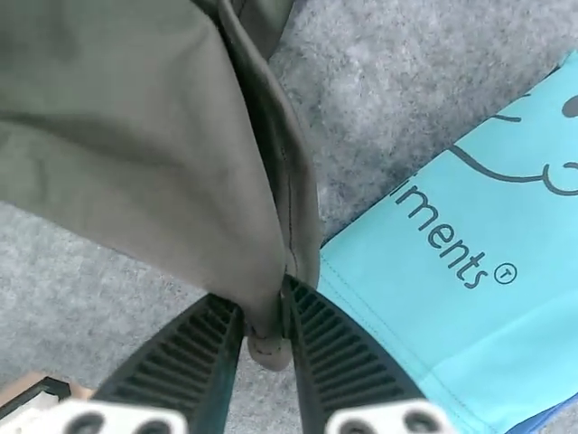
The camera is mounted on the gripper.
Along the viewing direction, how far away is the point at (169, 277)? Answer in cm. 23.3 cm
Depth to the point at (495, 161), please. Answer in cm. 19.4 cm
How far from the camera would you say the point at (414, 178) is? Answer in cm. 19.6 cm
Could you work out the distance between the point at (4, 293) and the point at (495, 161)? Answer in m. 0.263 m
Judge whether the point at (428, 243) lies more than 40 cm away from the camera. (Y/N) N
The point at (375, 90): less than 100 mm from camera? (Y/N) N
